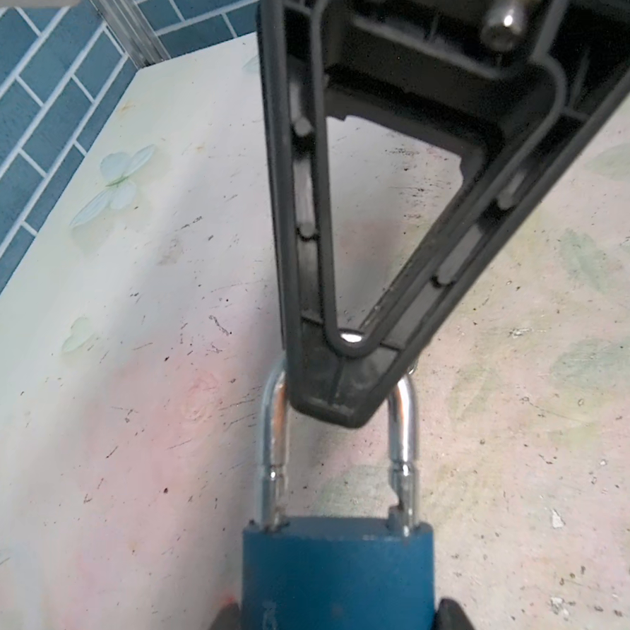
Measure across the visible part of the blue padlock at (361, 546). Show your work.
Physical size ~ 3.7 cm
Edges: (243, 546), (432, 546)
Size in the image = 432 - 243 = 189 px
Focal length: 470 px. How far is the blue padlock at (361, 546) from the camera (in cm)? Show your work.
Depth = focal length * physical size / size in the image = 470 * 3.7 / 189 = 9.2 cm
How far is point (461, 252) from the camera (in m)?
0.085
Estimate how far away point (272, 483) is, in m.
0.092
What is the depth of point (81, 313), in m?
0.417
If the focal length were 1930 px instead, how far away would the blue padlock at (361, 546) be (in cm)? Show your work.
Depth = focal length * physical size / size in the image = 1930 * 3.7 / 189 = 37.8 cm
